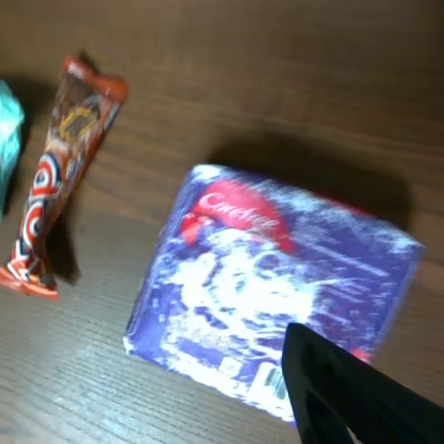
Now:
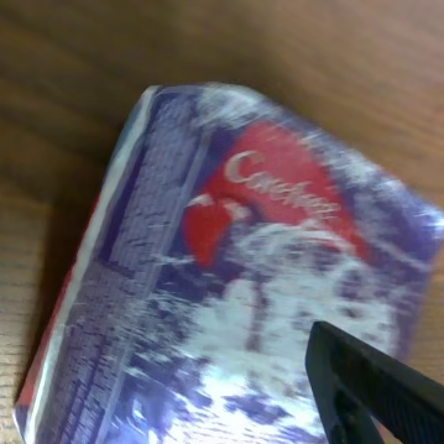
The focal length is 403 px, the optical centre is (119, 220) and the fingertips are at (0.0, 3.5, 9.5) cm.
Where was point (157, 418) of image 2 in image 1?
[164, 310]
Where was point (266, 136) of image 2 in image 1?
[226, 186]
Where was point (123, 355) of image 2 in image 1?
[152, 279]
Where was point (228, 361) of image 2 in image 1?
[194, 289]
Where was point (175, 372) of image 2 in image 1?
[171, 290]
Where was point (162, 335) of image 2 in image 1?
[165, 272]
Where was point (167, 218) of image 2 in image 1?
[175, 222]
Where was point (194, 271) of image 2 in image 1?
[184, 246]
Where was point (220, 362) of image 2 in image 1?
[189, 288]
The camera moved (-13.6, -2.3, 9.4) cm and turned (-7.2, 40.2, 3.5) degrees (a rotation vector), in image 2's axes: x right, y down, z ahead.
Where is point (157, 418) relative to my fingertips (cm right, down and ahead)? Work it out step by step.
In image 1: (164, 310)
Lens distortion: small
Without the rotation = (164, 310) rotated by (7.2, -40.2, -3.5) degrees = (-143, 274)
Shift in x = -143 - 157 = -300 px
Pixels from centre = -143 - 119 = -262 px
Depth = (focal length * move right - pixels from centre * move ahead) / shift = (403 * (-13.6) - (-262) * 9.4) / (-300) = (-5480.8 - (-2462.8)) / (-300) = -3018 / (-300) = 10.1 cm
Right of the camera = (x - centre x) * depth / focal length = (157 - 119) * 10.1 / 403 = 1.0 cm
Down from the camera = (y - centre y) * depth / focal length = (418 - 220) * 10.1 / 403 = 5.0 cm
From the fingertips = (right, down, depth) - fingertips = (1.0, 5.0, 10.1) - (0.0, 3.5, 9.5) = (1.0, 1.5, 0.6) cm
Would the fingertips close on that exact spot? maybe
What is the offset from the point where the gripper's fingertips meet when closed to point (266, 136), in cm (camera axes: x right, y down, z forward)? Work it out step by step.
In image 1: (226, 186)
Lens distortion: small
Without the rotation = (226, 186) rotated by (7.2, -40.2, -3.5) degrees = (-77, 130)
Shift in x = -77 - 266 = -343 px
Pixels from centre = -77 - 119 = -196 px
Depth = (focal length * move right - pixels from centre * move ahead) / shift = (403 * (-13.6) - (-196) * 9.4) / (-343) = (-5480.8 - (-1842.4)) / (-343) = -3638.4 / (-343) = 10.6 cm
Right of the camera = (x - centre x) * depth / focal length = (266 - 119) * 10.6 / 403 = 3.9 cm
Down from the camera = (y - centre y) * depth / focal length = (136 - 220) * 10.6 / 403 = -2.2 cm
From the fingertips = (right, down, depth) - fingertips = (3.9, -2.2, 10.6) - (0.0, 3.5, 9.5) = (3.9, -5.7, 1.1) cm
Would the fingertips close on that exact spot? no
